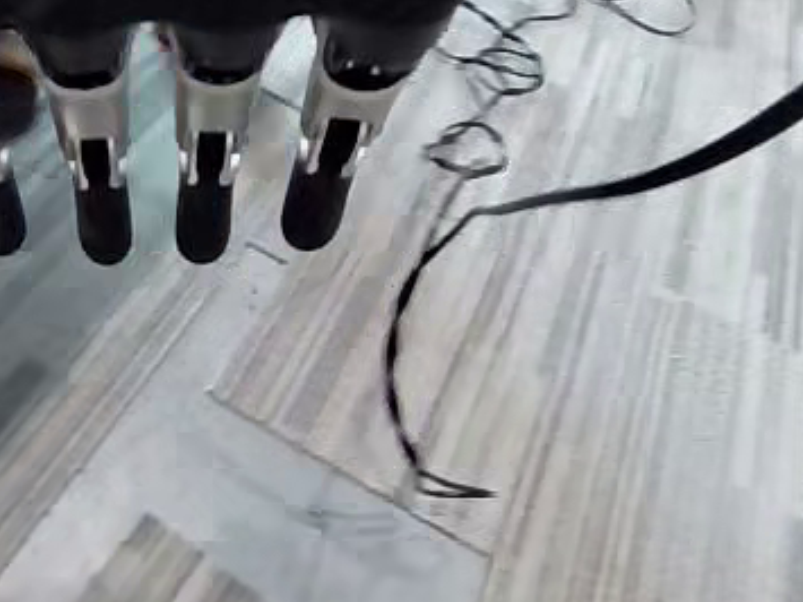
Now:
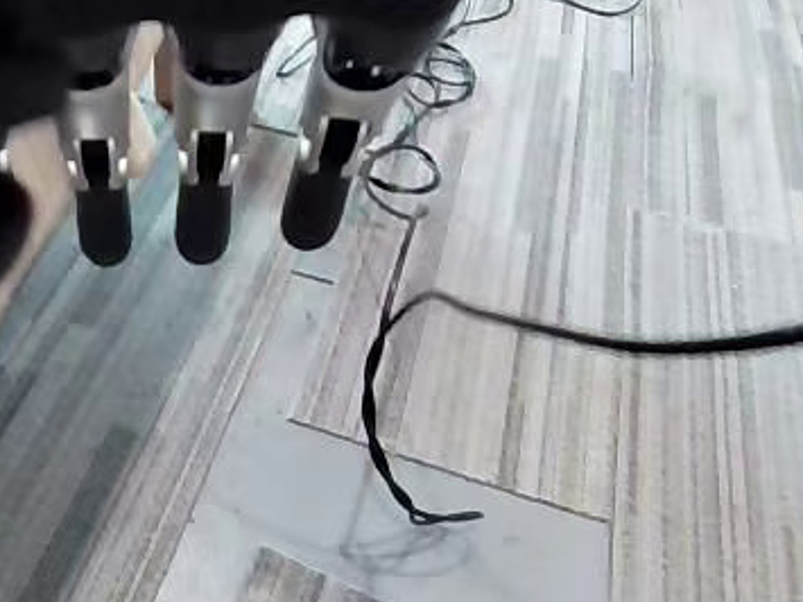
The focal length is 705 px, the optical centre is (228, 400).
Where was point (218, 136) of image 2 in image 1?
on the gripper
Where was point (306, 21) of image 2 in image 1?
on the gripper
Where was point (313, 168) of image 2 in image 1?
on the gripper
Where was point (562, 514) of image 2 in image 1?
on the gripper
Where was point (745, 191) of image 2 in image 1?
on the gripper
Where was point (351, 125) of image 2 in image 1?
on the gripper
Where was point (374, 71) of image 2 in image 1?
on the gripper
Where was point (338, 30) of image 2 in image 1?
on the gripper
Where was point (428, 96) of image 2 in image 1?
on the gripper
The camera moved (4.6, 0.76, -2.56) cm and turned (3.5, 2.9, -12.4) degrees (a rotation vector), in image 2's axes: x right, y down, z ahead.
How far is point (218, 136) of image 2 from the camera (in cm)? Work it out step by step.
In image 1: it moves with the camera, so can't triangulate
Depth ≈ 16.4 cm
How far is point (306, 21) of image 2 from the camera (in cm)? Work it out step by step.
In image 1: it moves with the camera, so can't triangulate
Depth ≈ 7.1 cm
